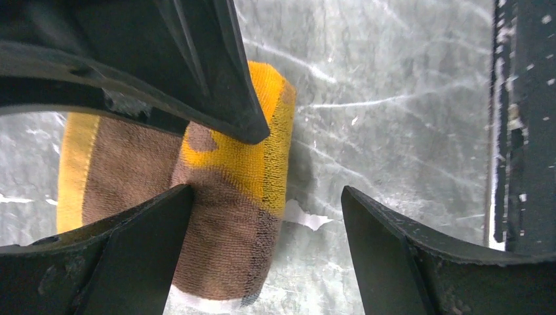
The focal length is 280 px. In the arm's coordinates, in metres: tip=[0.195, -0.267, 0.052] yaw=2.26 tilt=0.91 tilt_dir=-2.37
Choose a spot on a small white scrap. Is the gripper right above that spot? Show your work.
Small white scrap: pixel (296, 216)
Going straight down, the gripper lands at: (265, 192)
Gap right in the image ≈ 0.013 m
Gap up in the image ≈ -0.021 m
Image right, in the arm's axes = (cos(yaw), sin(yaw)) = (cos(2.26), sin(2.26)) = (-0.636, 0.772)
Image up, in the arm's axes = (-sin(yaw), cos(yaw)) = (-0.772, -0.636)
Move = gap right × image right + gap up × image up = 0.013 × (-0.636, 0.772) + (-0.021) × (-0.772, -0.636) = (0.008, 0.023) m
New position = tip + move = (0.195, -0.267) + (0.008, 0.023) = (0.203, -0.244) m
Length of the move = √(0.008² + 0.023²) = 0.024 m
Lined up (within 0.02 m)? 0.024 ≥ 0.02, so no
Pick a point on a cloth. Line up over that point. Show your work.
Cloth: pixel (124, 161)
Going straight down, the gripper lands at: (265, 192)
Gap right in the image ≈ -0.086 m
Gap up in the image ≈ 0.015 m
Image right, in the arm's axes = (cos(yaw), sin(yaw)) = (cos(2.26), sin(2.26)) = (-0.636, 0.772)
Image up, in the arm's axes = (-sin(yaw), cos(yaw)) = (-0.772, -0.636)
Move = gap right × image right + gap up × image up = -0.086 × (-0.636, 0.772) + 0.015 × (-0.772, -0.636) = (0.043, -0.076) m
New position = tip + move = (0.195, -0.267) + (0.043, -0.076) = (0.238, -0.343) m
Length of the move = √(0.043² + (-0.076)²) = 0.087 m
Lined up to begin with (within 0.02 m)? 0.087 ≥ 0.02, so no
